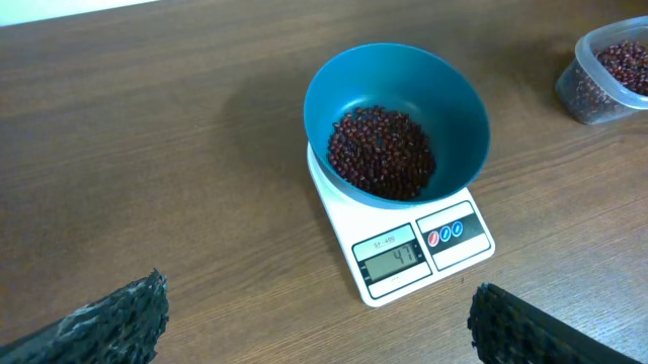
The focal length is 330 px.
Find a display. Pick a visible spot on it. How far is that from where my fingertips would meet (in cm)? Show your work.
Where the fingertips would meet: at (321, 298), depth ~ 9.5 cm
Display: at (392, 261), depth ~ 32.5 cm
Forward = object depth - fingertip depth = 32.5 - 9.5 = 23.0 cm
Right of the fingertips ~ 6.8 cm
Down from the fingertips ~ 4.4 cm
Distance = sqrt(forward**2 + right**2 + down**2) = sqrt(23.0**2 + 6.8**2 + 4.4**2) = 24.4 cm
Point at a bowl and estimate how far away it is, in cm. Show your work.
Pixel: (390, 75)
Edge pixels: (396, 43), (396, 204)
Span in the image = 204 - 43 = 161 px
Real span ~ 16.0 cm
Distance = focal length * real span / span in the image = 330 * 16.0 / 161 = 32.8 cm
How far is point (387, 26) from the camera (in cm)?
48.8
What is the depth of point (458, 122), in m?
0.33
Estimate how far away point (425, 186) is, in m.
0.34
